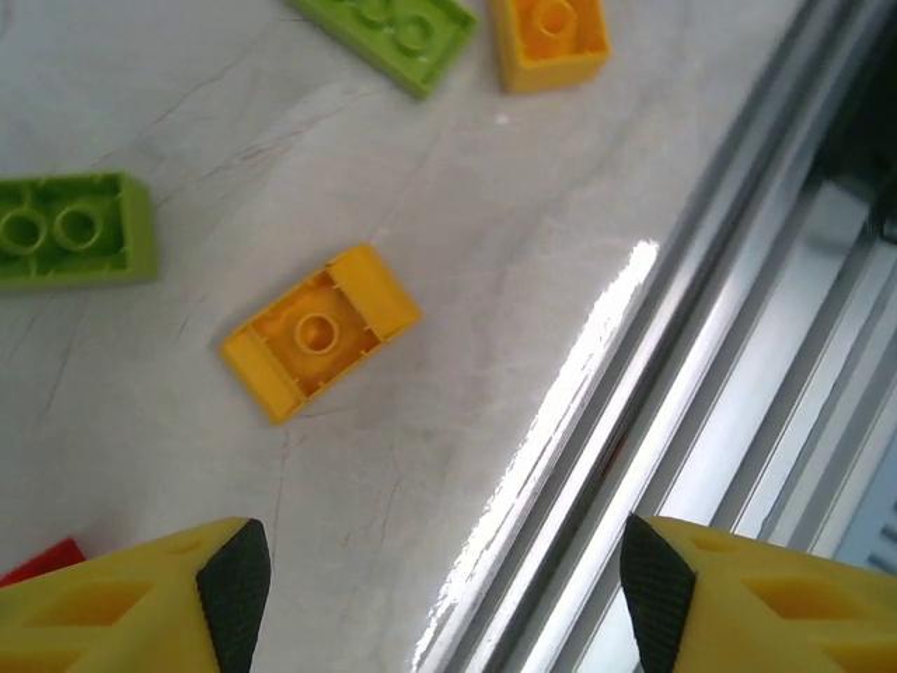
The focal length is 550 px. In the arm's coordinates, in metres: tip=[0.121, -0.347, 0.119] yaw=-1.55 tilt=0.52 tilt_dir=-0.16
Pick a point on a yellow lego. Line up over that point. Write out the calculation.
Yellow lego: at (334, 318)
Spot straight below the gripper: (413, 454)
Error right in the picture: about -0.026 m
Error up in the picture: about 0.046 m
Picture right, in the arm's axes = (cos(yaw), sin(yaw)) = (cos(-1.55), sin(-1.55)) = (0.021, -1.000)
Picture up, in the arm's axes = (-sin(yaw), cos(yaw)) = (1.000, 0.021)
Move = error right * picture right + error up * picture up = -0.026 * (0.021, -1.000) + 0.046 * (1.000, 0.021) = (0.045, 0.027) m
Goal = tip + move = (0.121, -0.347) + (0.045, 0.027) = (0.166, -0.320) m
Distance to move = sqrt(0.045^2 + 0.027^2) = 0.052 m
Lined up to begin with (within 0.02 m)? 0.052 >= 0.02, so no
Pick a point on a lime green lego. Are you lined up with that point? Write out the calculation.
Lime green lego: at (73, 230)
Spot straight below the gripper: (413, 454)
Error right in the picture: about -0.105 m
Error up in the picture: about 0.073 m
Picture right, in the arm's axes = (cos(yaw), sin(yaw)) = (cos(-1.55), sin(-1.55)) = (0.021, -1.000)
Picture up, in the arm's axes = (-sin(yaw), cos(yaw)) = (1.000, 0.021)
Move = error right * picture right + error up * picture up = -0.105 * (0.021, -1.000) + 0.073 * (1.000, 0.021) = (0.071, 0.107) m
Goal = tip + move = (0.121, -0.347) + (0.071, 0.107) = (0.192, -0.240) m
Distance to move = sqrt(0.071^2 + 0.107^2) = 0.128 m
Lined up (within 0.02 m)? 0.128 >= 0.02, so no
